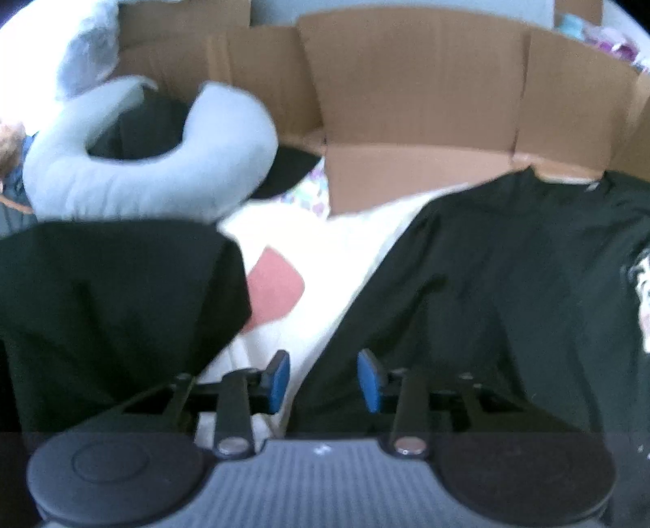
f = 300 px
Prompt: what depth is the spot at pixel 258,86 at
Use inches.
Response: The photo places the spot at pixel 258,86 at a depth of 13.8 inches.

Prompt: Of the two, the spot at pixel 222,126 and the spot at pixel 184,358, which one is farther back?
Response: Out of the spot at pixel 222,126 and the spot at pixel 184,358, the one further from the camera is the spot at pixel 222,126.

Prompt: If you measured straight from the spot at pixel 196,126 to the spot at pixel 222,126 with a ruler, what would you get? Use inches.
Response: A straight line from the spot at pixel 196,126 to the spot at pixel 222,126 would be 1.3 inches long.

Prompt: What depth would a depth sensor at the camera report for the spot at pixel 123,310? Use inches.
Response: The camera is separated from the spot at pixel 123,310 by 5.5 inches.

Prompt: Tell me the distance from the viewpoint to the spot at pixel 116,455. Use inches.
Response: From the viewpoint of this photo, the spot at pixel 116,455 is 1.8 inches away.

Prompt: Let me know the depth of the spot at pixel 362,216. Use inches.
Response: Relative to the camera, the spot at pixel 362,216 sits at a depth of 12.9 inches.

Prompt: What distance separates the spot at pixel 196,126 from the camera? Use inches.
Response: The spot at pixel 196,126 appears at a camera distance of 10.3 inches.

